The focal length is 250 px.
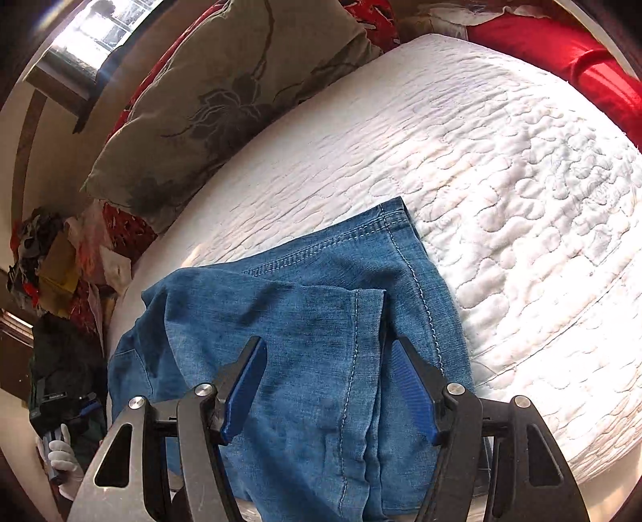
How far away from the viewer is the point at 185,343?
0.589 ft

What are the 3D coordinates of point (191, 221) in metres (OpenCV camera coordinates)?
(-0.240, -0.097, 0.381)

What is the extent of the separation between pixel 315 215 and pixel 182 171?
37.4 centimetres

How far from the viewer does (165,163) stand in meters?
0.365

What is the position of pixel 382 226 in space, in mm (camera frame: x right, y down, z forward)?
(36, -33, 160)

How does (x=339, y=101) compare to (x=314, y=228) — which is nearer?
(x=314, y=228)

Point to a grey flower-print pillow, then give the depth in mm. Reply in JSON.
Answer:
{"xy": [225, 100], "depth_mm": 305}

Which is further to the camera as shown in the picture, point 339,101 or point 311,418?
point 339,101

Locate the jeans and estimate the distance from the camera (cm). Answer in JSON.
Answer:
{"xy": [321, 304], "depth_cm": 15.2}

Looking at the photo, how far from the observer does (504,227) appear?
121 mm

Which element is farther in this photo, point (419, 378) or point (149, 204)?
point (149, 204)

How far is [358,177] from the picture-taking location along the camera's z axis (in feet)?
0.655

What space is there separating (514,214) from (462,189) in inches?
1.59

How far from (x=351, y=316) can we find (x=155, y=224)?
1.829 feet

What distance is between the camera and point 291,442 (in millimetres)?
128

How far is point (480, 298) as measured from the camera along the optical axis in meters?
0.119

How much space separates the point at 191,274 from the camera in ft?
0.672

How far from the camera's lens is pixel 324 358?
142 millimetres

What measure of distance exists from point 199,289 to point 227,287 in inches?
1.32
